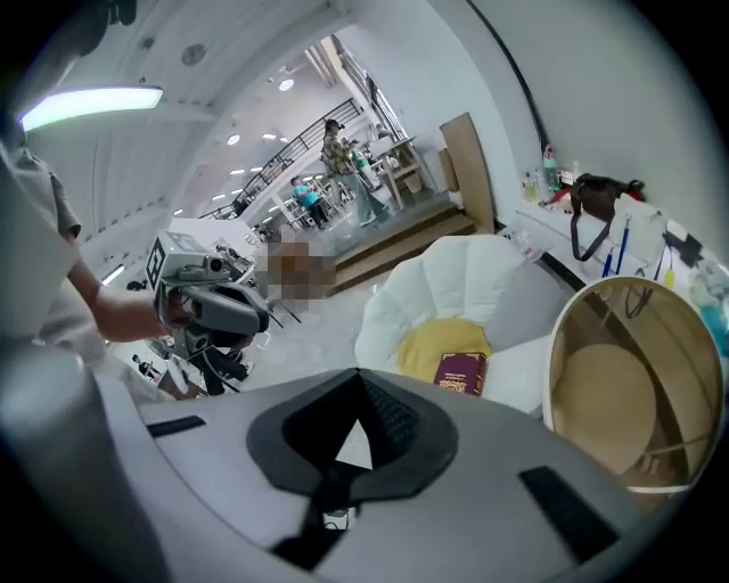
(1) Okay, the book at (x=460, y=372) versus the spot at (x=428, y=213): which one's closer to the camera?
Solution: the book at (x=460, y=372)
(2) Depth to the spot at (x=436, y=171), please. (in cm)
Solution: 184.2 centimeters
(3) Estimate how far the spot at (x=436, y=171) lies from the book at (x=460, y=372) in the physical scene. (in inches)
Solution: 90.1 inches
